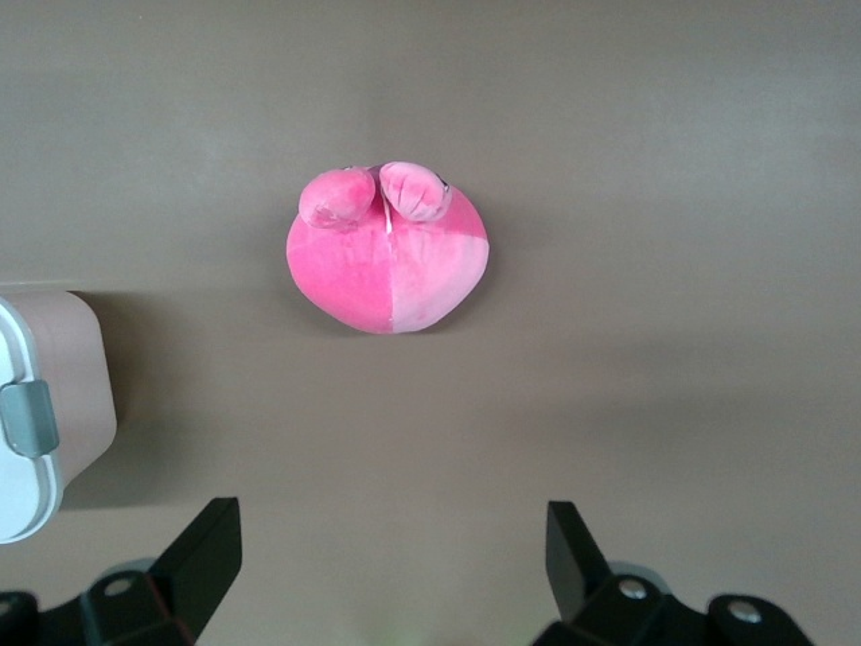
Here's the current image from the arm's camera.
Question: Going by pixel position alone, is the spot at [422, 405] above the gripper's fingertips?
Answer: yes

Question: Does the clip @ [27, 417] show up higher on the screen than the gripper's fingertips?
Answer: yes

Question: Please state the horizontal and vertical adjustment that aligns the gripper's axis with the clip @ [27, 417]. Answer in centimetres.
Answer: left: 32.4, down: 4.8

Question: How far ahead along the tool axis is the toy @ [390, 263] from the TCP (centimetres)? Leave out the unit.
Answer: 26.8

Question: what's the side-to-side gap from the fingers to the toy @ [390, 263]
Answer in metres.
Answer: left: 0.021

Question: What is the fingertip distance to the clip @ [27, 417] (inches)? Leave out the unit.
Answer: 16.6

